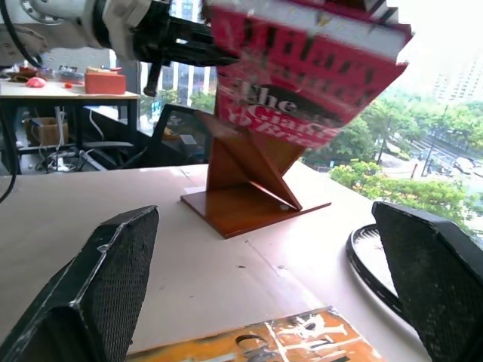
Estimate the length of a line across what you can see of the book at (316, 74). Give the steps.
Actual size ≈ 17.1 cm
Endpoints: (220, 66), (392, 81)
Size in pixels = sqrt((392 - 220)^2 + (81 - 66)^2) = 173 px
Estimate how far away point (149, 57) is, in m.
0.310
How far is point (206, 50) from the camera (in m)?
0.300
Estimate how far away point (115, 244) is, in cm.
7.0
